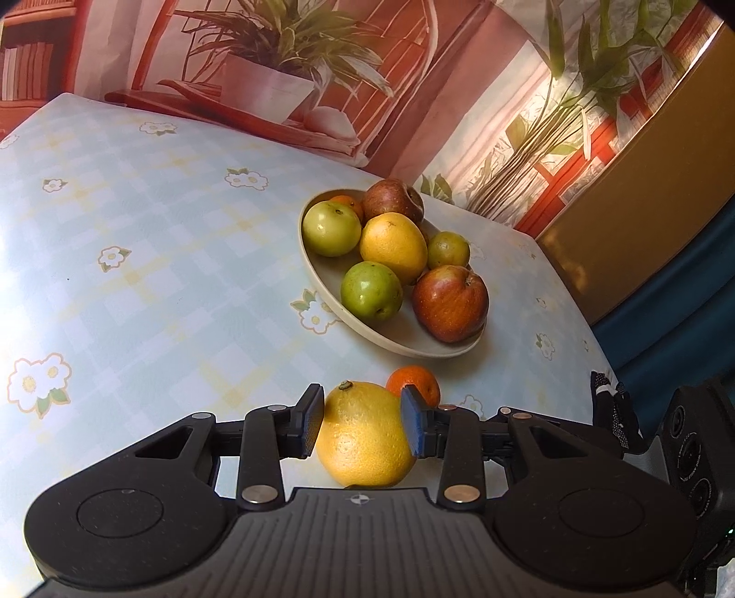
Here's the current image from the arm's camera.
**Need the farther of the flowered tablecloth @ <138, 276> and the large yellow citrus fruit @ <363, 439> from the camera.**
flowered tablecloth

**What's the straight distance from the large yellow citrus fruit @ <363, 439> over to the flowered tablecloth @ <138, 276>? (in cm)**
17.9

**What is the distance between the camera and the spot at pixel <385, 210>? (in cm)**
30.4

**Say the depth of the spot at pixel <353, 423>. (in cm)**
14.7

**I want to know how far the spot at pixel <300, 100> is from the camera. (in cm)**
44.2

